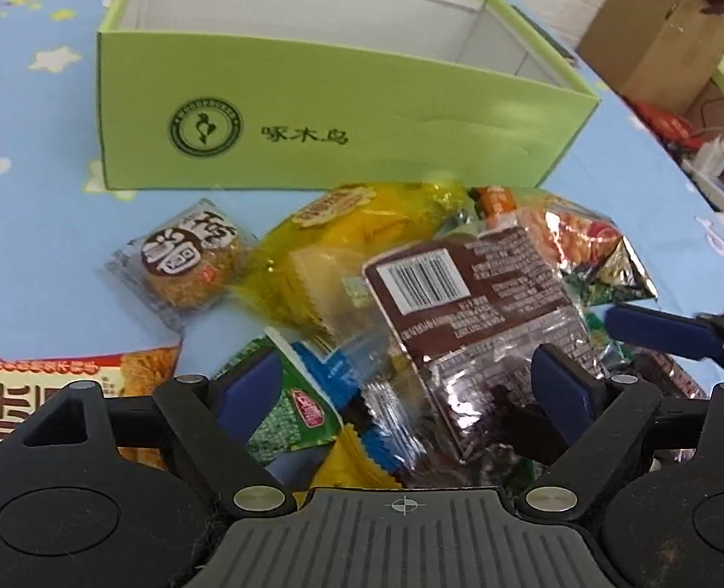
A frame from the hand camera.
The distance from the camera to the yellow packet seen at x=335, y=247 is 18.8 cm.
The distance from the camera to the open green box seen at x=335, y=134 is 24.6 cm.
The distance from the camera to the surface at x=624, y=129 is 49.3 cm.
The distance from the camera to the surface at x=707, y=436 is 6.8 cm.
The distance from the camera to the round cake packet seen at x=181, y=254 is 19.3 cm.
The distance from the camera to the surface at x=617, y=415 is 8.4 cm.
